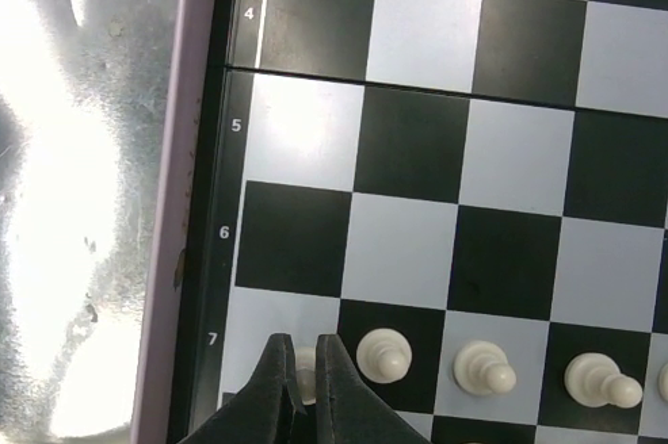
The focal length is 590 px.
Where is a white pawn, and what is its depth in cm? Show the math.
Pixel: (599, 387)
Edge pixels: (602, 405), (604, 355)
Span in pixels = √((604 − 602)² + (405 − 355)²) = 50 px
Real span ≈ 1.5 cm
Distance from the camera = focal length × real span / span in pixels = 590 × 1.5 / 50 = 17.7 cm
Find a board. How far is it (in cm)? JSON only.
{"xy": [544, 160], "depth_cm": 17.4}
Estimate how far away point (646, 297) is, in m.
0.176
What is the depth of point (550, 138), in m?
0.174
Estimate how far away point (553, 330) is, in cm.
17.5
